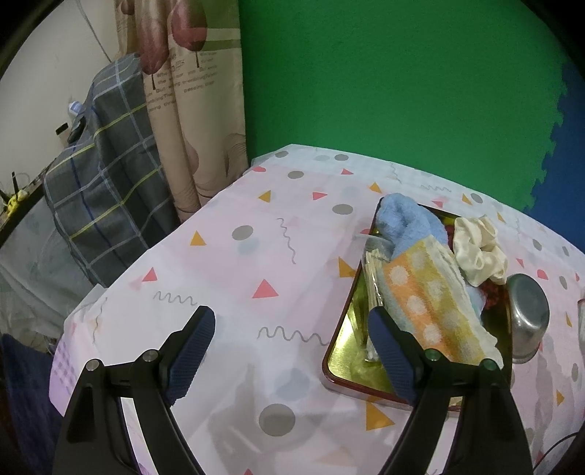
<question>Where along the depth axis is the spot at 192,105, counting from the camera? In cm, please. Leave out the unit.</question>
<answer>32.5</answer>
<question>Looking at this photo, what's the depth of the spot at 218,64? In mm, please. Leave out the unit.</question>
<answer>328</answer>
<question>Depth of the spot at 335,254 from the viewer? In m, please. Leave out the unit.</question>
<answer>0.272</answer>
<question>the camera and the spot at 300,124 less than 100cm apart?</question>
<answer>yes</answer>
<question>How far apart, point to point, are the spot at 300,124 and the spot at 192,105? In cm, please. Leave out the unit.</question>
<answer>27.6</answer>
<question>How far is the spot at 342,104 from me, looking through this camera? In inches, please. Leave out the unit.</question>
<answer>16.5</answer>
